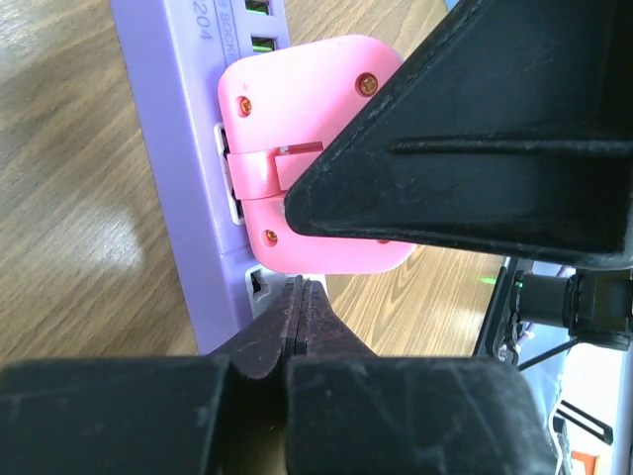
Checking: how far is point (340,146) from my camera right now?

The estimated depth of point (340,146) from the camera is 9.6 cm.

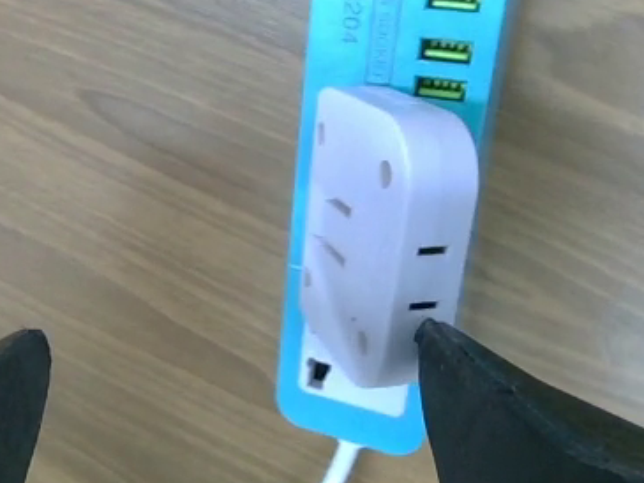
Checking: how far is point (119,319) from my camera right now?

The estimated depth of point (119,319) from the camera is 27.6 cm.

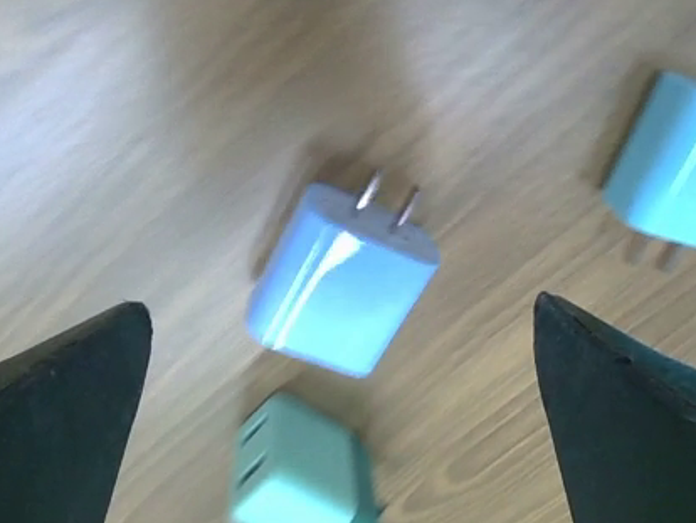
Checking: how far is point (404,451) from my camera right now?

The estimated depth of point (404,451) from the camera is 25.9 cm.

